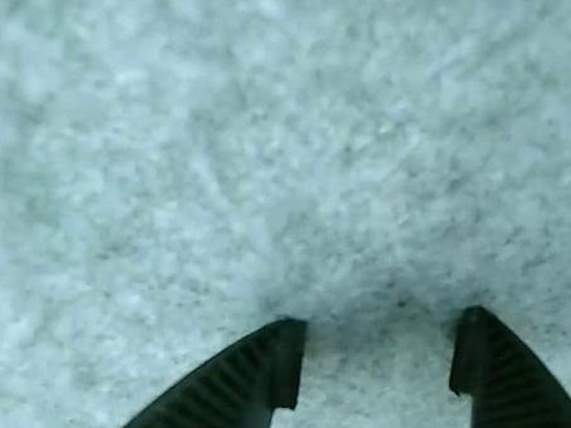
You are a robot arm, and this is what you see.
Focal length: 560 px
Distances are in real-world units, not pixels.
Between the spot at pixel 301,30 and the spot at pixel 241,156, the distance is two centimetres.
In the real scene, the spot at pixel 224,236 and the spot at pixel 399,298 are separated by four centimetres, point to point.
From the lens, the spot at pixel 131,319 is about eleven centimetres away.
